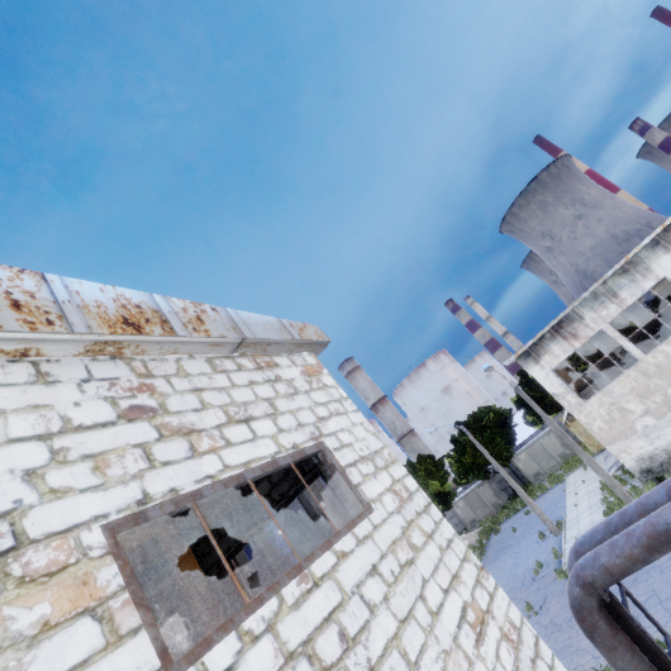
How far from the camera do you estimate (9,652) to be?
202cm

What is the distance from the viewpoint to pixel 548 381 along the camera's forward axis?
24.9 m

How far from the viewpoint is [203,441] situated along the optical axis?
3.89 meters

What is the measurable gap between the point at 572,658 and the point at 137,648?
1901 cm

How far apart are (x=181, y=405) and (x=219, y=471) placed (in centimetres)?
78

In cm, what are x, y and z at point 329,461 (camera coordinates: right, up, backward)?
(-7, -160, -508)

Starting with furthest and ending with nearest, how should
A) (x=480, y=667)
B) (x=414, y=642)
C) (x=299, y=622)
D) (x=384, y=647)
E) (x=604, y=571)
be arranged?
1. (x=604, y=571)
2. (x=480, y=667)
3. (x=414, y=642)
4. (x=384, y=647)
5. (x=299, y=622)

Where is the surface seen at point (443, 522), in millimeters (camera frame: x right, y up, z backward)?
(1532, -2660, -5702)

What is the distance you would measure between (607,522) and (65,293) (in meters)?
10.1

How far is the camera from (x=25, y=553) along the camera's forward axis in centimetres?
236

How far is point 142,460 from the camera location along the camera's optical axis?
3308 mm

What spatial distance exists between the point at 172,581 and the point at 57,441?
233 inches

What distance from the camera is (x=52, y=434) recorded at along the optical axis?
2.98 m

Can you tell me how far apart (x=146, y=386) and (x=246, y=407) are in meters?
1.16

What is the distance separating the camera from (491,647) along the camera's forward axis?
4.41 m

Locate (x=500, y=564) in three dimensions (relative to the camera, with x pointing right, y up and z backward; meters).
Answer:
(12.09, -16.81, -29.42)

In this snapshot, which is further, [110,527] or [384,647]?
[384,647]

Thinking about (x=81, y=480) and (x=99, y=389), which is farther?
(x=99, y=389)

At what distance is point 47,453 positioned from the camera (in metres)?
2.86

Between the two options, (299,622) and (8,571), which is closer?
(8,571)

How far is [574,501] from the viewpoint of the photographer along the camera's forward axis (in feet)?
96.8

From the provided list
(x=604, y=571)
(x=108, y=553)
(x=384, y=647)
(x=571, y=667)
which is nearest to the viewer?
(x=108, y=553)

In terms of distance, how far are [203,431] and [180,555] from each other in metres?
5.25
